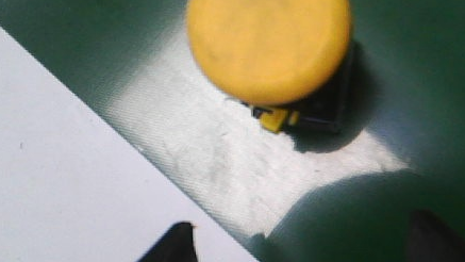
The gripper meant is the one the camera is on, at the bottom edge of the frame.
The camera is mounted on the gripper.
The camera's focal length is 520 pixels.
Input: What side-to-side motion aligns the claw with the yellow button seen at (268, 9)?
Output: Left: 9 millimeters
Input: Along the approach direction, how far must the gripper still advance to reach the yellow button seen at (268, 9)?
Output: 19 millimeters
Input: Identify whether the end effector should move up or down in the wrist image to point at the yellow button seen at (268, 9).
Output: Up
